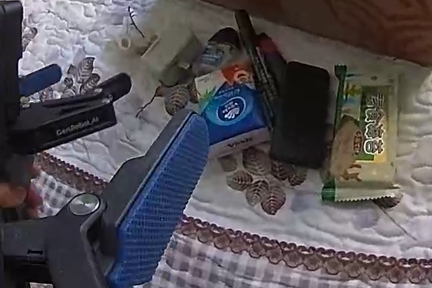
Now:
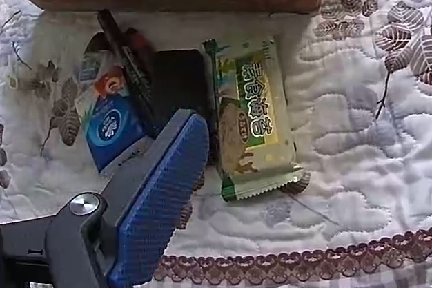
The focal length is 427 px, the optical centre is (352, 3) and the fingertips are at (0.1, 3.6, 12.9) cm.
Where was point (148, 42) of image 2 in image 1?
[279, 50]
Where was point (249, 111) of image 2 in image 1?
[366, 131]
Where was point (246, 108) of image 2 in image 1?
[363, 128]
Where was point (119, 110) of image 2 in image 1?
[244, 99]
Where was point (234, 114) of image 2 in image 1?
[352, 131]
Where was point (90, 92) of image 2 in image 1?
[216, 76]
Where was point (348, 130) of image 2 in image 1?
out of view
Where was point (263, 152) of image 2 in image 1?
[370, 167]
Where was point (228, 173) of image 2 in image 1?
[334, 177]
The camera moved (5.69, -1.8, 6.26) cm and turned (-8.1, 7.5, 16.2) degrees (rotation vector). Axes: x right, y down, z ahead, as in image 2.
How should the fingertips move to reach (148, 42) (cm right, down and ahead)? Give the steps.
Same point in image 1: (279, 50)
Lens distortion: too large to triangulate
Depth ≈ 32.9 cm
Right of the camera ≈ -17.1 cm
Down from the camera ≈ 3.3 cm
From the fingertips = (right, down, depth) - fingertips = (-17.1, 3.3, 32.9) - (0.1, 3.6, 12.9) = (-17.2, -0.3, 20.0) cm
Between the fingers? no
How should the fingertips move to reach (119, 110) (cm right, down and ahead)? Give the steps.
Same point in image 1: (244, 99)
Lens distortion: too large to triangulate
Depth ≈ 27.1 cm
Right of the camera ≈ -17.0 cm
Down from the camera ≈ 7.8 cm
From the fingertips = (right, down, depth) - fingertips = (-17.0, 7.8, 27.1) - (0.1, 3.6, 12.9) = (-17.1, 4.2, 14.2) cm
Between the fingers? no
